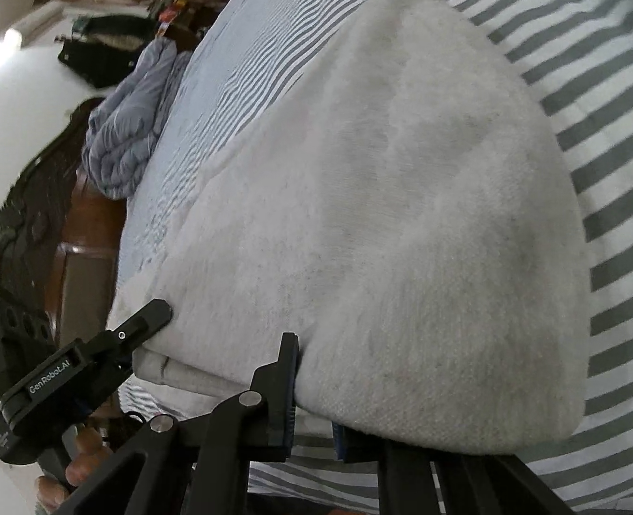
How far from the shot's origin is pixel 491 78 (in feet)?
0.319

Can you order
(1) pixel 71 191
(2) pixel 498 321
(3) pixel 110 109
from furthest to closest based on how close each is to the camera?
1. (1) pixel 71 191
2. (3) pixel 110 109
3. (2) pixel 498 321

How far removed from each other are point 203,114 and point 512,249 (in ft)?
1.546

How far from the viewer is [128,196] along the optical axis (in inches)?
43.63

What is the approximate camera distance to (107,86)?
1.513 metres

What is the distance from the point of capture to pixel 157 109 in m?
0.895

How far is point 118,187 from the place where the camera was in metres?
1.065

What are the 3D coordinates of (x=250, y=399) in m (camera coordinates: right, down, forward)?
(-0.021, 0.044, 0.081)

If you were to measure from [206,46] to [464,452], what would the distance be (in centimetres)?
106.6

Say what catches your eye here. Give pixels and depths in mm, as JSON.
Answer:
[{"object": "pants", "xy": [381, 208], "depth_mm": 124}, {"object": "crumpled blue blanket", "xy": [128, 124], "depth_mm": 815}]

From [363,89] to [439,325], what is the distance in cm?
13.8

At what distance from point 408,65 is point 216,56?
0.572 meters

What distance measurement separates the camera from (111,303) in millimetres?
1039

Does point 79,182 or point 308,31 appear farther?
point 79,182

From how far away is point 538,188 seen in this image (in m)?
0.075

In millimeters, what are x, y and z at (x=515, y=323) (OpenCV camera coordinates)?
(56, 18, 66)

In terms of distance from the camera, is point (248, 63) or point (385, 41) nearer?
point (385, 41)

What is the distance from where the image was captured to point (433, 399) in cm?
6.8
